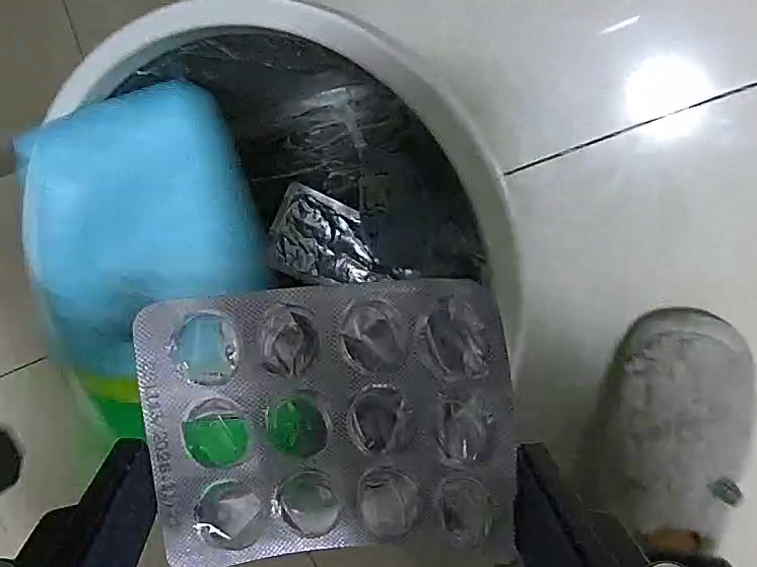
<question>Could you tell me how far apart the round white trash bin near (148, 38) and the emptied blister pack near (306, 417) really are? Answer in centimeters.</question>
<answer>18.6 cm</answer>
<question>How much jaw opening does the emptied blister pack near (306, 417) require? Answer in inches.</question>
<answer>2.9 in</answer>
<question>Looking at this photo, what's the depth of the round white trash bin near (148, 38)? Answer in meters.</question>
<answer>0.237 m</answer>
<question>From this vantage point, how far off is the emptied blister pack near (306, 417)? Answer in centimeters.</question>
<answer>12.2 cm</answer>
